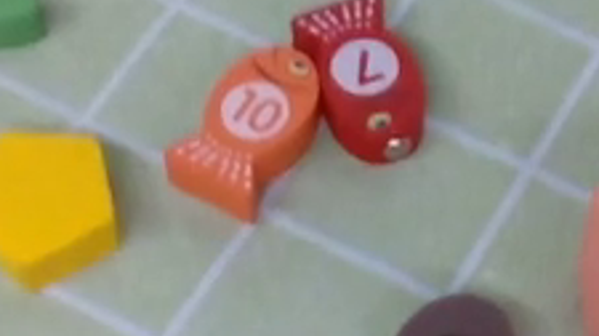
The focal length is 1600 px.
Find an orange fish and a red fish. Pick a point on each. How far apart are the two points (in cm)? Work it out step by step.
Orange fish: at (254, 134), depth: about 34.8 cm
Red fish: at (374, 73), depth: about 35.5 cm
Gap in the image plane: about 2.9 cm
Depth gap = 35.5 - 34.8 = 0.7 cm
Distance = sqrt(gap in the image plane^2 + depth gap^2) = sqrt(2.9^2 + 0.7^2) = 3.0 cm
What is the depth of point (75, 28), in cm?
37.5
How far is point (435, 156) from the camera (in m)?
0.360
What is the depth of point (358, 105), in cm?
35.1
